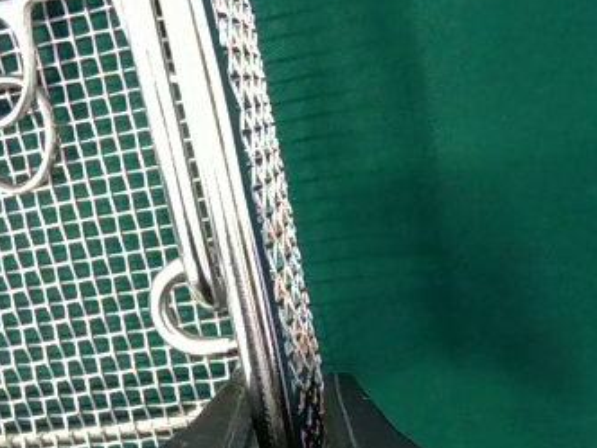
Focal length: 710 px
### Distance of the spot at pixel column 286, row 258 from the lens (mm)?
138 mm

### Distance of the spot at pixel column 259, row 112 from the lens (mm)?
138 mm

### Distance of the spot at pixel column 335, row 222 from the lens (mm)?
170 mm

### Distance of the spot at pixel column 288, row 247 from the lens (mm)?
143 mm

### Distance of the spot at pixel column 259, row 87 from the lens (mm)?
143 mm

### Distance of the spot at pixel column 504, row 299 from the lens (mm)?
166 mm

